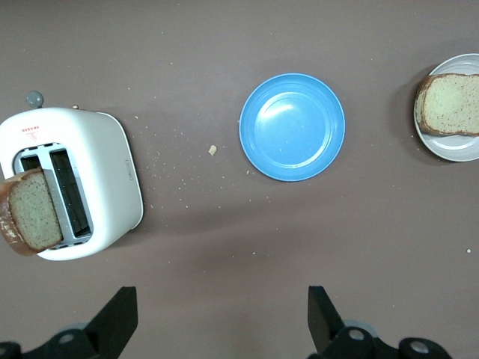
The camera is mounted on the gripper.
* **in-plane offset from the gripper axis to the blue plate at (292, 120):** Right by 11 cm, up by 15 cm
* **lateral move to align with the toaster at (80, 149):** Left by 22 cm
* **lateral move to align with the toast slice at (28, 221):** Left by 26 cm
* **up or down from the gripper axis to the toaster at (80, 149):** Up
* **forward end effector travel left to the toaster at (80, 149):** 25 cm
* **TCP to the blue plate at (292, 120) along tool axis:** 40 cm
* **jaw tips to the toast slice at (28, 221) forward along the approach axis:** 20 cm
